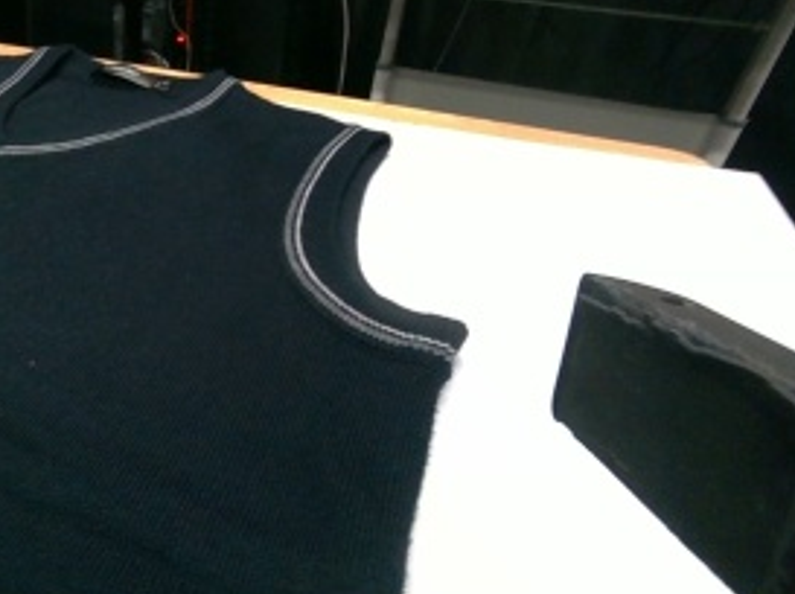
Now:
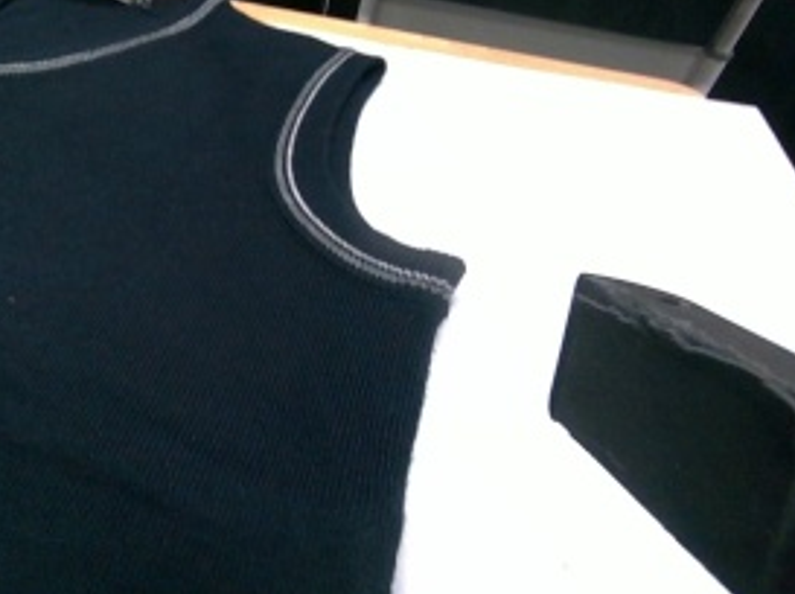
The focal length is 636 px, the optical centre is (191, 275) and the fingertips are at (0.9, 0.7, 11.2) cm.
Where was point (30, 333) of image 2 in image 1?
[49, 395]
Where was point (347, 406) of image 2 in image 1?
[351, 464]
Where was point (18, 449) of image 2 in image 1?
[35, 505]
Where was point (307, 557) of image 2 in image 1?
out of view
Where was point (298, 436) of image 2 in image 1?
[303, 494]
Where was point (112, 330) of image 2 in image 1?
[126, 392]
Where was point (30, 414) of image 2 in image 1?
[47, 472]
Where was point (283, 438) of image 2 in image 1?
[289, 495]
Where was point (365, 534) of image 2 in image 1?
[367, 589]
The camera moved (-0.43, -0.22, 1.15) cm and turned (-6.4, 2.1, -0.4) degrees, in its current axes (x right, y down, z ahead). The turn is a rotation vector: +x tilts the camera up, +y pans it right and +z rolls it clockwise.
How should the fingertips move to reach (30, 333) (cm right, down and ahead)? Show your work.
Same point in image 1: (49, 395)
Lens distortion: small, but the parallax is too slight for a reliable depth
Depth by eye ≈ 18.3 cm
Right of the camera = (x - centre x) * depth / focal length = (30 - 191) * 18.3 / 636 = -4.6 cm
Down from the camera = (y - centre y) * depth / focal length = (333 - 275) * 18.3 / 636 = 1.7 cm
Offset = (right, down, depth) - fingertips = (-4.6, 1.7, 18.3) - (0.9, 0.7, 11.2) = (-5.5, 1.0, 7.1) cm
If I closed now, would that point be between the fingertips? no
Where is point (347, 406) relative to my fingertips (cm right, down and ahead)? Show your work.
Same point in image 1: (351, 464)
Lens distortion: small
With the camera's turn undone = (351, 464) rotated by (6.4, -2.1, 0.4) degrees = (322, 389)
Parallax in x = 322 - 347 = -25 px
Pixels from centre = 322 - 191 = 131 px
Depth = (focal length * move right - pixels from centre * move ahead) / parallax = (636 * (-0.43) - 131 * 1.15) / (-25) = (-273.48 - 150.65) / (-25) = -424.13 / (-25) = 17.0 cm
Right of the camera = (x - centre x) * depth / focal length = (347 - 191) * 17.0 / 636 = 4.2 cm
Down from the camera = (y - centre y) * depth / focal length = (406 - 275) * 17.0 / 636 = 3.5 cm
Offset = (right, down, depth) - fingertips = (4.2, 3.5, 17.0) - (0.9, 0.7, 11.2) = (3.3, 2.8, 5.8) cm
If I closed now, would that point be between the fingertips? no
